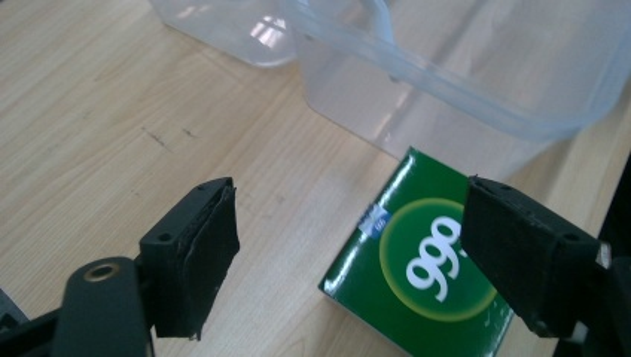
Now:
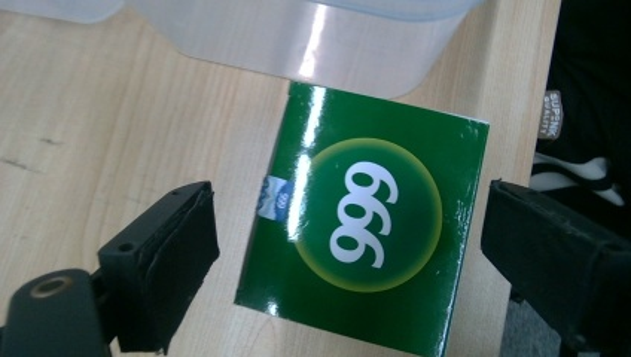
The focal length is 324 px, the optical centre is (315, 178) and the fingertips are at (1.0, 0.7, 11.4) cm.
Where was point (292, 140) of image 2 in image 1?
[399, 184]
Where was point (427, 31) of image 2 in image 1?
[508, 152]
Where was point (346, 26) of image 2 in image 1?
[453, 125]
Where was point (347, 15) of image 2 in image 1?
[455, 115]
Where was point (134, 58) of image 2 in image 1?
[274, 98]
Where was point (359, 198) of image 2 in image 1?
[438, 242]
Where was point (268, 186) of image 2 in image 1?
[372, 211]
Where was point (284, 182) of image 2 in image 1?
[385, 212]
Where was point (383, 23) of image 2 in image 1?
[482, 130]
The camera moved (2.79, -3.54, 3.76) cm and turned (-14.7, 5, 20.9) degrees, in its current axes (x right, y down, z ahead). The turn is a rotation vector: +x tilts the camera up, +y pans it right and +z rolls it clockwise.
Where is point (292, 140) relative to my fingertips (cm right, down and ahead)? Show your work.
Match in image 1: (399, 184)
Lens distortion: small
Corrected for the turn = (399, 184) rotated by (14.7, -5, -20.9) degrees = (354, 75)
Shift in y = 75 - 140 = -65 px
Pixels from centre = 75 - 178 = -103 px
Depth = (focal length * move down - pixels from centre * move ahead) / shift = (324 * (-3.54) - (-103) * 3.76) / (-65) = (-1146.96 - (-387.28)) / (-65) = -759.68 / (-65) = 11.7 cm
Right of the camera = (x - centre x) * depth / focal length = (292 - 315) * 11.7 / 324 = -0.8 cm
Down from the camera = (y - centre y) * depth / focal length = (140 - 178) * 11.7 / 324 = -1.4 cm
From the fingertips = (right, down, depth) - fingertips = (-0.8, -1.4, 11.7) - (1.0, 0.7, 11.4) = (-1.8, -2.1, 0.3) cm
Between the fingers? no
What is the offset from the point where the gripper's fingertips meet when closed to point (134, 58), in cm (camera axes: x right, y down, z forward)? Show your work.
Match in image 1: (274, 98)
Lens distortion: small
Corrected for the turn = (274, 98) rotated by (14.7, -5, -20.9) degrees = (195, 30)
Shift in x = 195 - 134 = 61 px
Pixels from centre = 195 - 315 = -120 px
Depth = (focal length * move right - pixels from centre * move ahead) / shift = (324 * 2.79 - (-120) * 3.76) / 61 = (903.96 - (-451.2)) / 61 = 1355.16 / 61 = 22.2 cm
Right of the camera: about -12.5 cm
Down from the camera: about -8.4 cm
From the fingertips = (right, down, depth) - fingertips = (-12.5, -8.4, 22.2) - (1.0, 0.7, 11.4) = (-13.5, -9.1, 10.8) cm
Between the fingers? no
